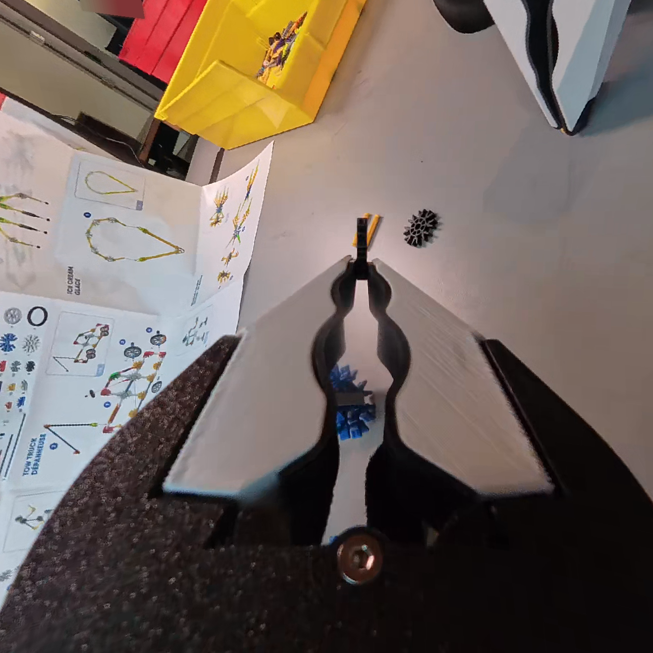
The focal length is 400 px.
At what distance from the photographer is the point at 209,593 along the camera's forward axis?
0.052 m

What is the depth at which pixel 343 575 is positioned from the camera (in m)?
0.053

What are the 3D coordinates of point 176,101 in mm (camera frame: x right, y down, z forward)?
(-167, -260, 462)

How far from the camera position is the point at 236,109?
0.434 m

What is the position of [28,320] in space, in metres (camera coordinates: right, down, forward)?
(-0.287, -0.009, 0.426)

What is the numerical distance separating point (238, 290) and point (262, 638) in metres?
0.377

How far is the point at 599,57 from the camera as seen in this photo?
136mm

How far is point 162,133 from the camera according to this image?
206.2cm

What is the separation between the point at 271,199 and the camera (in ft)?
1.382

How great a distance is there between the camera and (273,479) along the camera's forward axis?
0.068m

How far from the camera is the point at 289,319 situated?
10.5 cm

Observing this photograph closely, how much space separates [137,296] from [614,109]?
0.492 meters

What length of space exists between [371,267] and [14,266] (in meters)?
0.436

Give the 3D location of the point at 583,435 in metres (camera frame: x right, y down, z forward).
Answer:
(0.048, 0.020, 0.070)

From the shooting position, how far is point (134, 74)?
4389 millimetres

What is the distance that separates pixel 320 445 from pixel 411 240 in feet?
0.591
